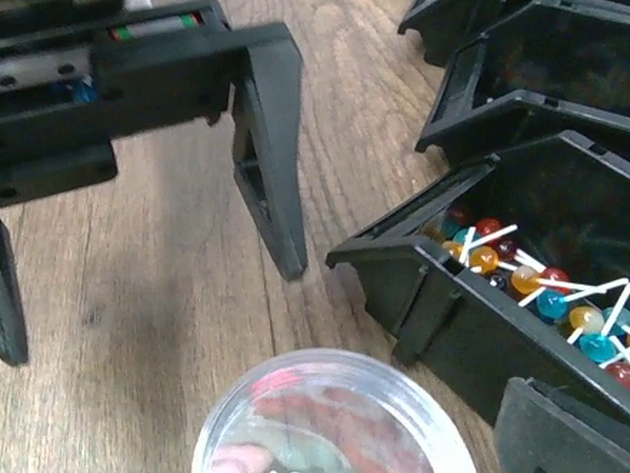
how far till the fingertips are even with the black tray at (x=596, y=216)
In cm, please. Answer: 17.8 cm
Is the gripper more to the left than the black tray at (x=596, y=216) is? True or false? Answer: True
